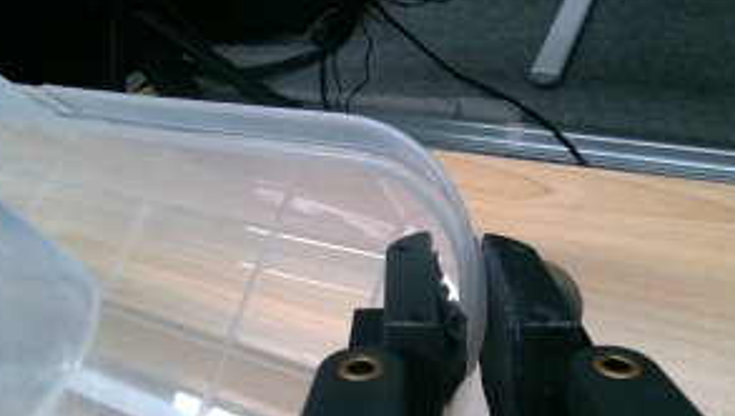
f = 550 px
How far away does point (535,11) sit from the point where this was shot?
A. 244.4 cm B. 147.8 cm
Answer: B.
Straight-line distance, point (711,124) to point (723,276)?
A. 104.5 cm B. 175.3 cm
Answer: A.
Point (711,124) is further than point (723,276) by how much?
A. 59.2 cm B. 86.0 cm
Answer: B.
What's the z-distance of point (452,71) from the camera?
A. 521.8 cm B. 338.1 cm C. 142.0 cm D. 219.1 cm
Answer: C.
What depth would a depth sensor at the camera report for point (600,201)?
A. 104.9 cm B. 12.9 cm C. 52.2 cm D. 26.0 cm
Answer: D.
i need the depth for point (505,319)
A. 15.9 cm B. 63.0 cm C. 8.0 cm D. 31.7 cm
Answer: C.
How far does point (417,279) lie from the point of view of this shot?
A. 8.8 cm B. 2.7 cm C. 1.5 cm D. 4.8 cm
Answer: A.
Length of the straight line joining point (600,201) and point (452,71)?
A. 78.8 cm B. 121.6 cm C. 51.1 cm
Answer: B.
